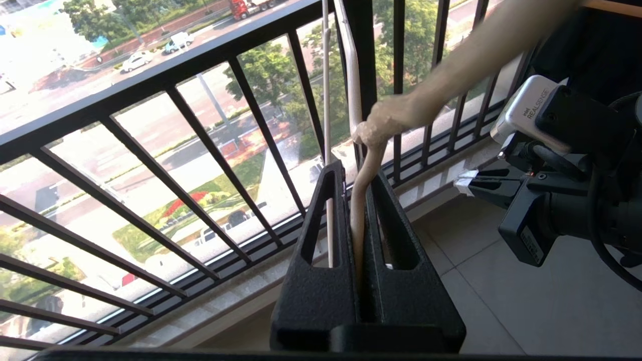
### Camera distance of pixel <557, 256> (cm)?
123.6 centimeters

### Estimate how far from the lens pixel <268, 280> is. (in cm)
101.1 centimeters

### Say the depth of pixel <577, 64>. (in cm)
56.6 centimeters

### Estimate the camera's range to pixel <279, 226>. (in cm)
102.7 centimeters

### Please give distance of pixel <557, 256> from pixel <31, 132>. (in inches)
61.0 inches

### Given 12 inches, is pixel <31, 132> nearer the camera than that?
no

